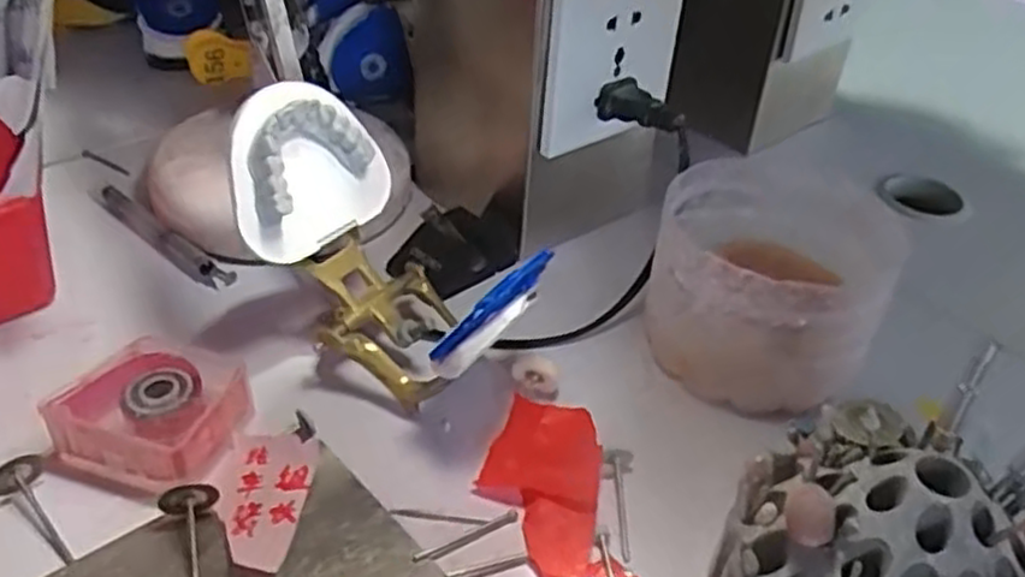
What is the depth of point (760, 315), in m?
0.366
